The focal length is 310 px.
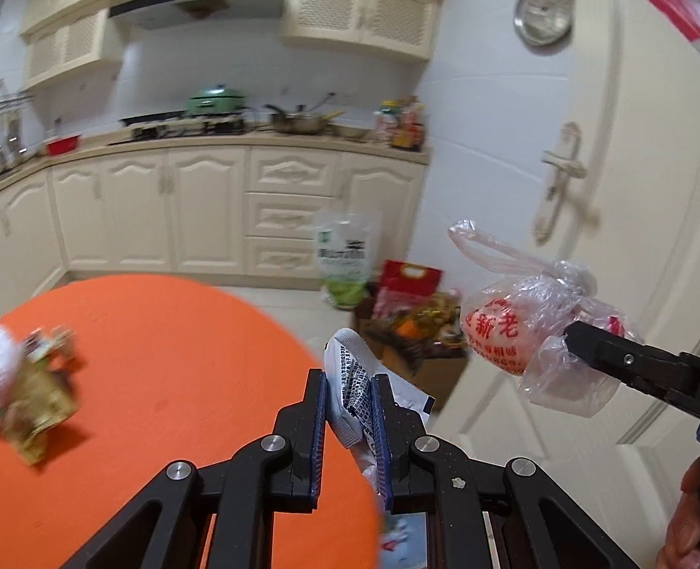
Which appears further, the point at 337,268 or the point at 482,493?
the point at 337,268

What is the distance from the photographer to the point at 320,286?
5.755ft

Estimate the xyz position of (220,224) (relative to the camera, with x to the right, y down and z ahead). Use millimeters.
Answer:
(-635, -301, 1504)

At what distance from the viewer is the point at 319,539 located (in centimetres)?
17.9

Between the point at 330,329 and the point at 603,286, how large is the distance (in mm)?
1247

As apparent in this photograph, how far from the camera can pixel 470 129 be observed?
1099mm

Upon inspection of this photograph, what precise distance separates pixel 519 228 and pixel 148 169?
1578 mm

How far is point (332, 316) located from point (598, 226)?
52.19 inches

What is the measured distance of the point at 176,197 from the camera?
4.560ft

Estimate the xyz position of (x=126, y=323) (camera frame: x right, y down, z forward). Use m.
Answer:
(-0.287, 0.045, 0.343)

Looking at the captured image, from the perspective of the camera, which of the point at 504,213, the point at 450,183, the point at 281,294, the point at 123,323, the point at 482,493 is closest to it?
the point at 482,493

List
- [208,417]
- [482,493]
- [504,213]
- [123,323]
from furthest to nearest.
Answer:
[504,213]
[123,323]
[208,417]
[482,493]

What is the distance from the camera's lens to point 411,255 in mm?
1659

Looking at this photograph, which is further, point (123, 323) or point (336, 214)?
point (336, 214)

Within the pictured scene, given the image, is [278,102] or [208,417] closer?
[208,417]

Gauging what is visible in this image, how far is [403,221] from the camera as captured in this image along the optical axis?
162.1cm

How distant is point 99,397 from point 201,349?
0.133 metres

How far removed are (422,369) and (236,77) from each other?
188.8 centimetres

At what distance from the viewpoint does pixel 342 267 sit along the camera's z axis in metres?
1.578

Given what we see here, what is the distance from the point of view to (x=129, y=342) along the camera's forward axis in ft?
1.044

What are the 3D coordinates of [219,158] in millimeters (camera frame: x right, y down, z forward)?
(-599, -590, 1338)

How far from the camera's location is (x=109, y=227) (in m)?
1.386

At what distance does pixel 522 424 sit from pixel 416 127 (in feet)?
4.554
